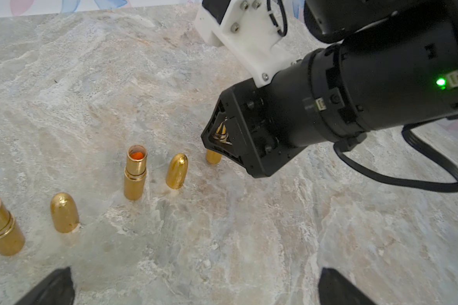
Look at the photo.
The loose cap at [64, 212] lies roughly 150 millimetres from the fingertips.
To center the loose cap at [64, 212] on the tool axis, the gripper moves 103 millimetres left and 59 millimetres down.
